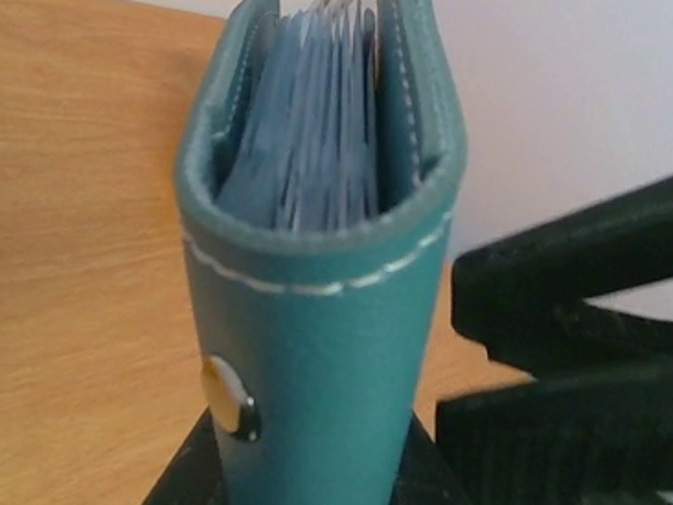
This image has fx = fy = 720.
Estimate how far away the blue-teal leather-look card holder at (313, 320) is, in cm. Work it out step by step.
Real size ~ 1.7 cm
Edge pixels: (182, 215), (439, 270)
Size in pixels = sqrt((439 - 182)**2 + (270 - 215)**2) = 263 px
Distance = focal length * real size / size in pixels = 720 * 1.7 / 263 = 4.7 cm
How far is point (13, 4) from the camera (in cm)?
63.2
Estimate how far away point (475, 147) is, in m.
0.836
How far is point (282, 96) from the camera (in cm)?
6.3
